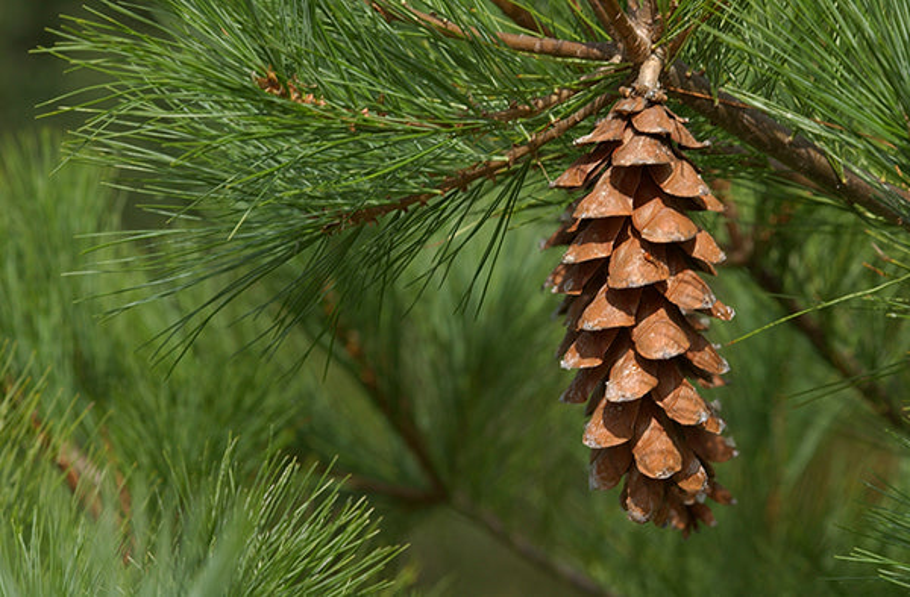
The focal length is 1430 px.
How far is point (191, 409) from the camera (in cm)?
62.2
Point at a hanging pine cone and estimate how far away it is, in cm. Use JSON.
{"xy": [642, 315], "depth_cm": 47.4}
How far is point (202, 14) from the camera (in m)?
0.47
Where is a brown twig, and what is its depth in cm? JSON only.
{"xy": [475, 170], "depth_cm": 48.4}
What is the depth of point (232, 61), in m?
0.46
